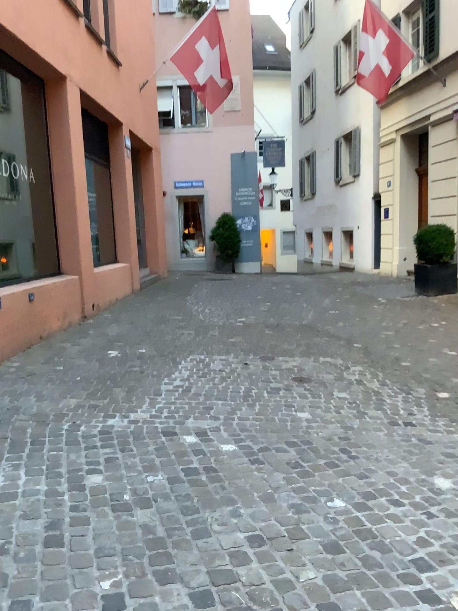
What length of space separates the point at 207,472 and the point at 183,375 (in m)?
1.84

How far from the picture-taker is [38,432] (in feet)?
10.3

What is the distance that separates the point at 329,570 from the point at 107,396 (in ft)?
7.62

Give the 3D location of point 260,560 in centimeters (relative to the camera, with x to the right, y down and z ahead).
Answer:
(13, 104, 201)

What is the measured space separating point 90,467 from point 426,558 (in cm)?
167

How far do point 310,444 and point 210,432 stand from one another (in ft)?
2.12

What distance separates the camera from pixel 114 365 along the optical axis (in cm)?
472

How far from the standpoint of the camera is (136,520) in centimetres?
224

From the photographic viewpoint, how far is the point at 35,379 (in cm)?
421

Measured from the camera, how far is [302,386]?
14.3 ft

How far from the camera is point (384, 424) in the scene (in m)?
3.58

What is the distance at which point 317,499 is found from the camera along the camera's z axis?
8.27ft

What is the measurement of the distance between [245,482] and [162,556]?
742 mm

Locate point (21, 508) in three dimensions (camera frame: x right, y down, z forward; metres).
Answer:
(-0.92, 0.94, 2.27)

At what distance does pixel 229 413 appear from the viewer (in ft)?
12.1

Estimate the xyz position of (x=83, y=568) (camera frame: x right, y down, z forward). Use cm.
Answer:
(-54, 101, 190)

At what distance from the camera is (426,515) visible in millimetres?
2422
